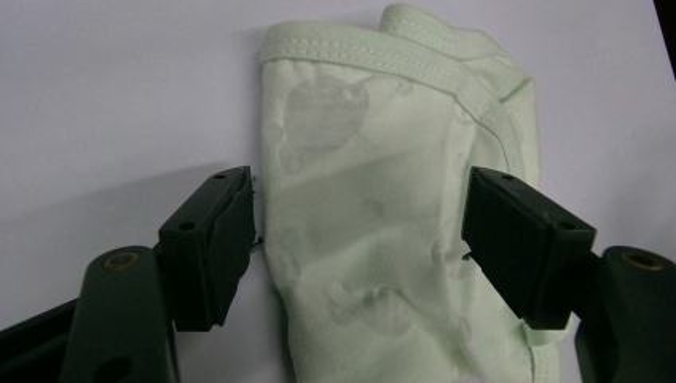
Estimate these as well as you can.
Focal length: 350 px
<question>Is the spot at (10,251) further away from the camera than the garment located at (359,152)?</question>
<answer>No.</answer>
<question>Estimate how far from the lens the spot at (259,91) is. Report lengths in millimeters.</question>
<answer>It's roughly 106 mm from the lens.</answer>
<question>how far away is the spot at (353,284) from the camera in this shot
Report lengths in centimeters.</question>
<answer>Close to 10.8 cm.</answer>
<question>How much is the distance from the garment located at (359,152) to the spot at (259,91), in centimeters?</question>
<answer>~3.6 cm</answer>
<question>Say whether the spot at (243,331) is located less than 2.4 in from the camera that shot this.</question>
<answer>No.</answer>
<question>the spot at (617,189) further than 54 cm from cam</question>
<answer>No.</answer>
